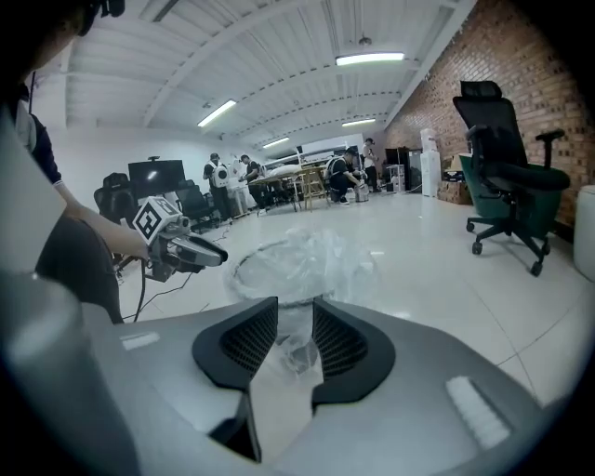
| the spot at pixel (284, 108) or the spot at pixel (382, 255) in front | The spot at pixel (382, 255) |
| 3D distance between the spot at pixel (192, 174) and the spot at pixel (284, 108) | 3.2m |
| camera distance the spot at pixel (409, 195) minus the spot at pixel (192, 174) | -0.7m |
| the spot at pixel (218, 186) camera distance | 2.7m |
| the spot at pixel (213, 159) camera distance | 2.6m |
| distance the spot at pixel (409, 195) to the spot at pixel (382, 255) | 2.7m |
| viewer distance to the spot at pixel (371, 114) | 3.8m |
